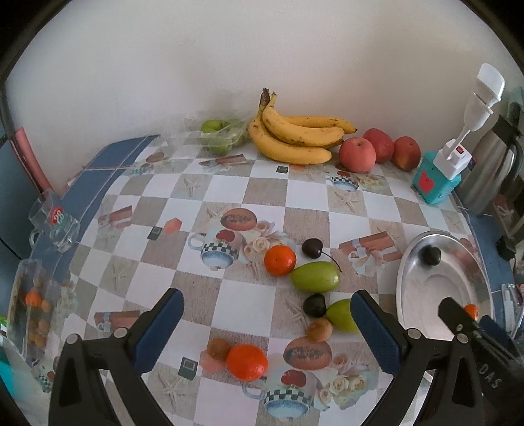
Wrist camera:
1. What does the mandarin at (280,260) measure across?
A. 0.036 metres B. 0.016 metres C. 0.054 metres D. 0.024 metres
A.
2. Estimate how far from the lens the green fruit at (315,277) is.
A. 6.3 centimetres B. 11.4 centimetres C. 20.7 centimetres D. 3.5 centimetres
C.
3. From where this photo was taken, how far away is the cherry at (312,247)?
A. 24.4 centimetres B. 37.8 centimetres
A.
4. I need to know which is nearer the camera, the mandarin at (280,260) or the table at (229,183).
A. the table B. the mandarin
B.
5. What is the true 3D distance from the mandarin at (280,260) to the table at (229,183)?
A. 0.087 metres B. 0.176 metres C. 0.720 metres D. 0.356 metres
B.
